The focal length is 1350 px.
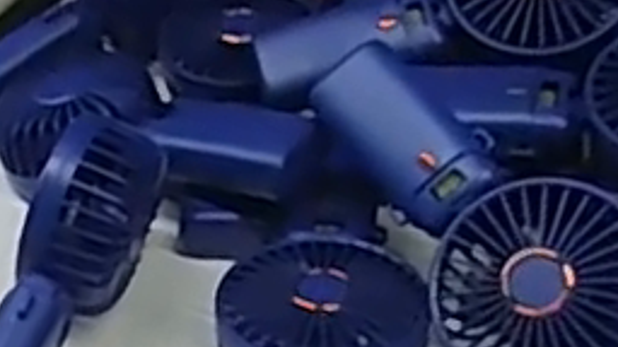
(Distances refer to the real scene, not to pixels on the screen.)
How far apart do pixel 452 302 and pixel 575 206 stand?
0.061m

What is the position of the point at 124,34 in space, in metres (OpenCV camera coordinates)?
(-0.103, -0.078, 0.752)

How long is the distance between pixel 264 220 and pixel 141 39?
0.172 meters

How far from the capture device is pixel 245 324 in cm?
56.2

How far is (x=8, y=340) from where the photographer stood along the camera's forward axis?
1.732 feet

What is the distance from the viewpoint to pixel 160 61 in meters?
0.739

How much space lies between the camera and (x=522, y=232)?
55.3 cm

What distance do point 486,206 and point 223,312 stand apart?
11.7 cm

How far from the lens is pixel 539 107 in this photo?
61.3cm

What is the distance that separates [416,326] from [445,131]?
0.298 feet

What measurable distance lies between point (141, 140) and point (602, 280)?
0.212 metres

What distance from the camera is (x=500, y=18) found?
652mm

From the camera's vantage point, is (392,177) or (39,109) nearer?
(392,177)

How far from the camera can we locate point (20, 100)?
0.692 metres

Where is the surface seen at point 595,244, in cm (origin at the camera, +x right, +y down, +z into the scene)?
(11.1, 2.8, 53.9)

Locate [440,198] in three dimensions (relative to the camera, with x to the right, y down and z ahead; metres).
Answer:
(0.054, 0.011, 0.572)

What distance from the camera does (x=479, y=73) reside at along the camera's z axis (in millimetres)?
635

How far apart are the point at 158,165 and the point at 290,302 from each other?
9.6cm

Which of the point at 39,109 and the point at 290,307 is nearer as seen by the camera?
the point at 290,307

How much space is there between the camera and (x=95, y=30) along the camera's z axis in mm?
749
